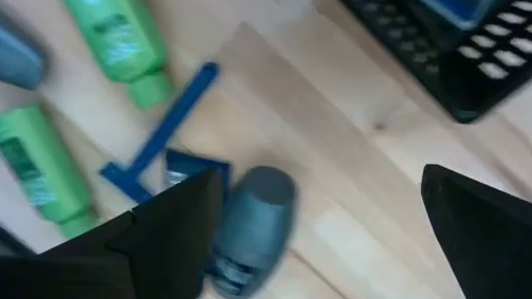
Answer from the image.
1. What is the forward (approach-axis) distance from the jaw tips to the blue T-shaped stick? Use a full sentence.
The axial distance from the jaws to the blue T-shaped stick is 0.101 m.
2. From the wrist camera, does the blue T-shaped stick show up left or right of the gripper? Use a full sentence.
In this image, the blue T-shaped stick sits on the gripper's left.
